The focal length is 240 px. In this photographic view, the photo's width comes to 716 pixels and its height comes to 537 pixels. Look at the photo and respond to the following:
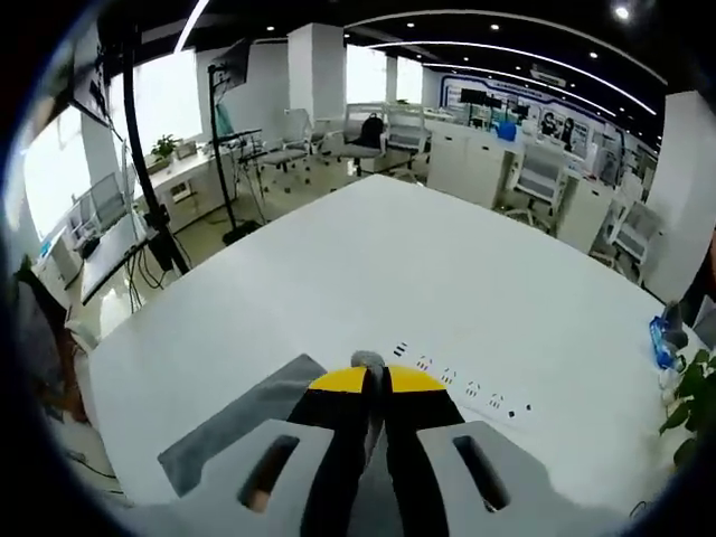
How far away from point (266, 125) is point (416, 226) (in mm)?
4417

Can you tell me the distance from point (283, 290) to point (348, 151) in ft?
7.076

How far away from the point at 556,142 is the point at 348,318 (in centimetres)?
308.1

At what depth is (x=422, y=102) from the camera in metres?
5.391

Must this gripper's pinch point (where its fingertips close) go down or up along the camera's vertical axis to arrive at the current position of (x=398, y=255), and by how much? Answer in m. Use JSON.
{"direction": "up", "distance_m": 0.069}

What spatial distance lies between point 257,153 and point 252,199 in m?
0.754

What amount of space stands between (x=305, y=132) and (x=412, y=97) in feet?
14.089

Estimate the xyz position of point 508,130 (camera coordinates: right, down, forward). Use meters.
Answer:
(1.703, -1.628, 2.247)

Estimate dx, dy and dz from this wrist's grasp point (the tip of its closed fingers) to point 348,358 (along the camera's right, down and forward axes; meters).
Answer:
(-0.044, 0.088, 0.202)

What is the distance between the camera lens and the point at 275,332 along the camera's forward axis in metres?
0.357

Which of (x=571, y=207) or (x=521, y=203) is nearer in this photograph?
(x=571, y=207)

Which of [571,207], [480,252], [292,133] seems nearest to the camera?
[480,252]

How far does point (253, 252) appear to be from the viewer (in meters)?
0.524

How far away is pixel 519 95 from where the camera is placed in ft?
13.089

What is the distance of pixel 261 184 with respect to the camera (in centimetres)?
262.9

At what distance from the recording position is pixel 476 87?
4.622m

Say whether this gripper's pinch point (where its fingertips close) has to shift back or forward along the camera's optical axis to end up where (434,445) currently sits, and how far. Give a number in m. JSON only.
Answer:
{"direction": "back", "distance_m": 0.077}

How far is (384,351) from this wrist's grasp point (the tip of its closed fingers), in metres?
0.227

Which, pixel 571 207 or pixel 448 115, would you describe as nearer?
pixel 571 207

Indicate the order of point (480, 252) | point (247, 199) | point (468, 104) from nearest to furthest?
point (480, 252)
point (247, 199)
point (468, 104)

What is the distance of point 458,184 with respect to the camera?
233.0cm

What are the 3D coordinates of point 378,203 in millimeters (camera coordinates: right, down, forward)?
(24, -181, 718)

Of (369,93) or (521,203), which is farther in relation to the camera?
(369,93)

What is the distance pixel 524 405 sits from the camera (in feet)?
0.819

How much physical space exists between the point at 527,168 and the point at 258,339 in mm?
2391

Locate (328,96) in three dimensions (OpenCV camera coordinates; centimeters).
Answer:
(-74.3, -288.7, 338.0)

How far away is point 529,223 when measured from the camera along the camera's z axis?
6.787 ft
